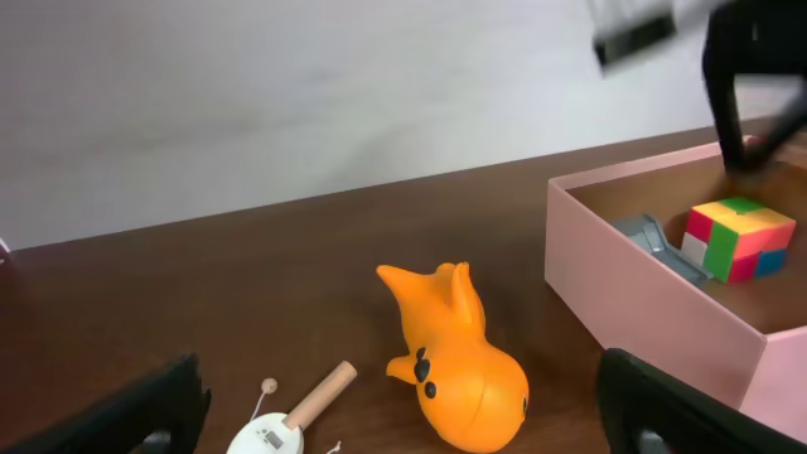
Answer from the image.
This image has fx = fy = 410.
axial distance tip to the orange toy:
0.094 metres
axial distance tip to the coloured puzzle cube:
0.213 metres
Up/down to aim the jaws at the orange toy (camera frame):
down
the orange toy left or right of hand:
right
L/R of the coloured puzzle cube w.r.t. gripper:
right
